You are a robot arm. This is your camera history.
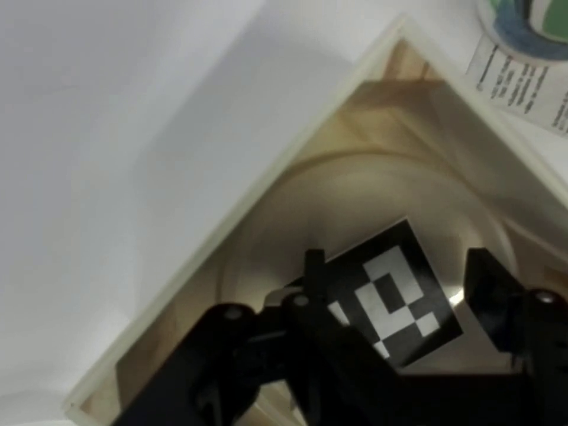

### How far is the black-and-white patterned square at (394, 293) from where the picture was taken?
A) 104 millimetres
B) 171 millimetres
B)

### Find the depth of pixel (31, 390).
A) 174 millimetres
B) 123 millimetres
A)

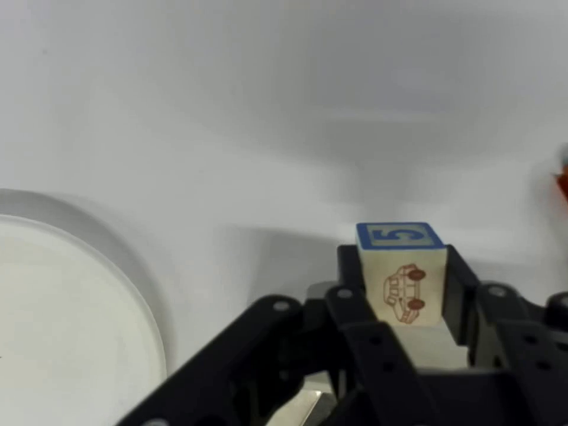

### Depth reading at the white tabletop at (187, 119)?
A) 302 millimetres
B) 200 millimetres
B)

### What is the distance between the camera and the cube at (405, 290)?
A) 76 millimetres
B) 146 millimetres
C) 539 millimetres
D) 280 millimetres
B)

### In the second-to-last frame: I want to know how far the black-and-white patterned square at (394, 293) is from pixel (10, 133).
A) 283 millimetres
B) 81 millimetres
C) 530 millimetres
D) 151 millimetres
D)

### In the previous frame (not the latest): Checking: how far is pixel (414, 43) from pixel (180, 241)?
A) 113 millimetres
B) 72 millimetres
A)

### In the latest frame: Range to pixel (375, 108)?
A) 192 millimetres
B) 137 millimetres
A)

